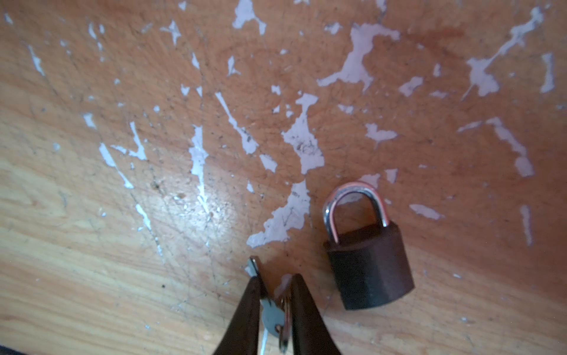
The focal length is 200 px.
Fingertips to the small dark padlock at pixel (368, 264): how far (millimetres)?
43 millimetres away.

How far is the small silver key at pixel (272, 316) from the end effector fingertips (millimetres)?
The fingertips are 16 millimetres from the small silver key at pixel (272, 316).

